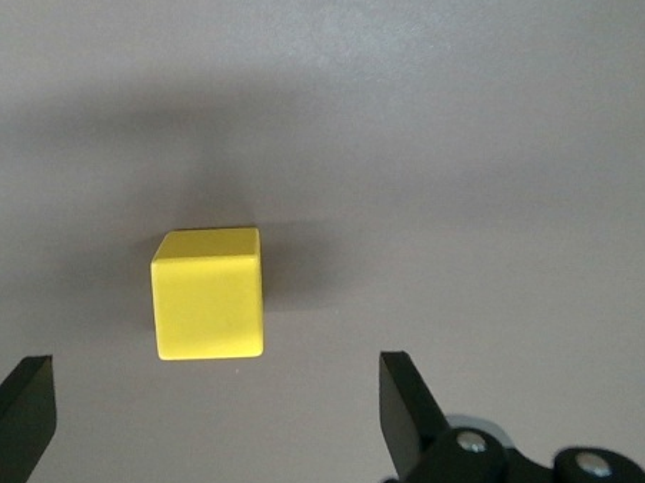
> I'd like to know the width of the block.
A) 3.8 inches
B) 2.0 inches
B
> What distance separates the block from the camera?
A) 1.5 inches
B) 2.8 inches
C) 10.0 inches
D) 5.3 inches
C
